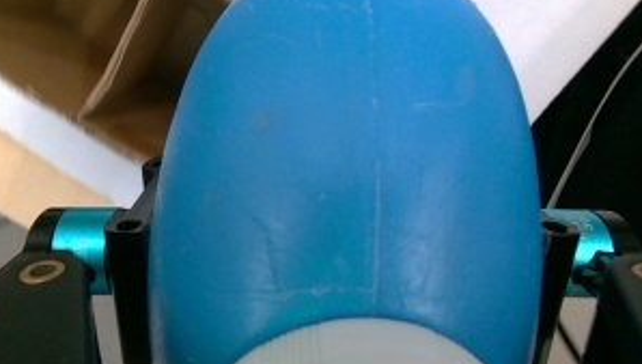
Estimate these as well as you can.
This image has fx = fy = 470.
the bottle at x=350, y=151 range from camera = 66 mm
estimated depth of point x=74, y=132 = 410 mm
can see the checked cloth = no
